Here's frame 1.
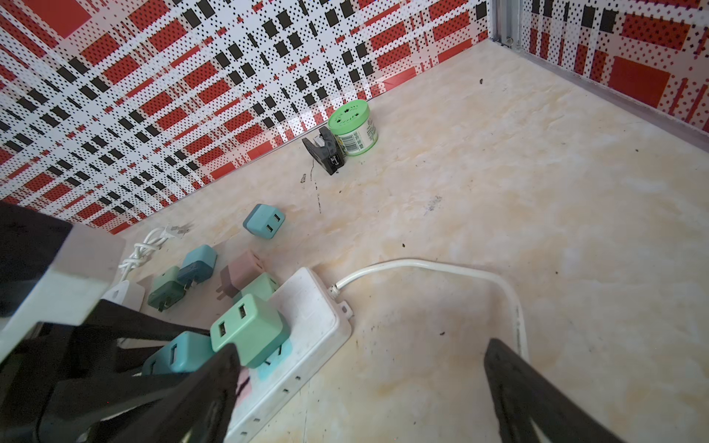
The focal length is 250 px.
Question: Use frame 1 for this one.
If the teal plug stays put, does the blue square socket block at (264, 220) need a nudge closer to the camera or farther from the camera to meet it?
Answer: closer

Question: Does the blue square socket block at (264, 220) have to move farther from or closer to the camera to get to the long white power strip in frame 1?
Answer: closer

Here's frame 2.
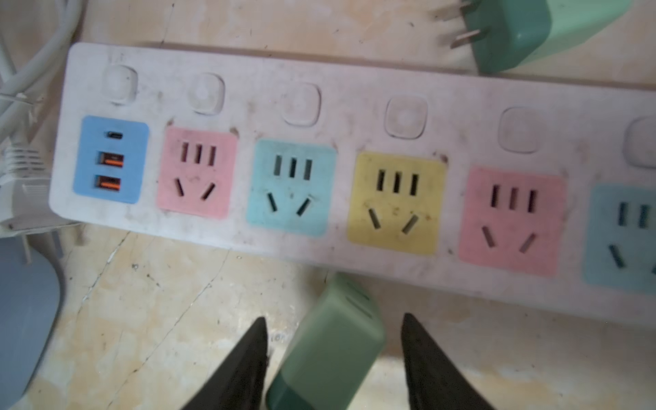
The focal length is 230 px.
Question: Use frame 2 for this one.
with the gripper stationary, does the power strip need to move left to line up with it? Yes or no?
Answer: yes

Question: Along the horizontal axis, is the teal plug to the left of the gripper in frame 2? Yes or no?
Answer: no

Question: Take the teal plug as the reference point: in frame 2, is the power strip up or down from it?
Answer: down

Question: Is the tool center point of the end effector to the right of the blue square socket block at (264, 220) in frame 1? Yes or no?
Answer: yes

